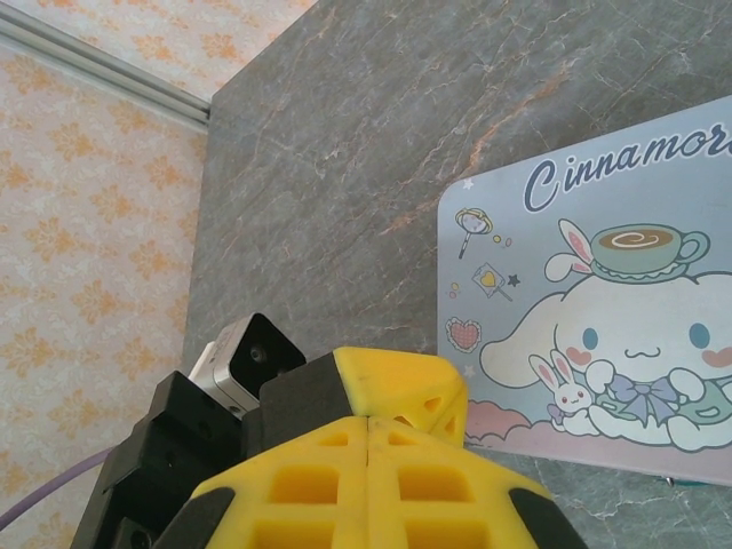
Input: Measure how far the point near <606, 332> and pixel <187, 167> are from each other.
Output: 27.5 in.
Input: Does the camera see the point near <606, 332> from a shorter distance than pixel <285, 286>?
Output: Yes.
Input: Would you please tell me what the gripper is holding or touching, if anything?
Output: The gripper doesn't appear to be holding anything.
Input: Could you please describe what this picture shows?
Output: A yellow and black gripper is over a grey marble-patterned surface beside a pale blue and pink Cinnamoroll-themed flat item, with floral-patterned wallpaper to the left.
Input: What's the distance between pixel <285, 286> and pixel <138, 125>?
Output: 16.6 in.
Input: Relative to the camera, is pixel <138, 125> farther off than pixel <536, 522>?
Output: Yes.
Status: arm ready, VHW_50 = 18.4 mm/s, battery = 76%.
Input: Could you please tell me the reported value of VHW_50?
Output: 18.4 mm/s
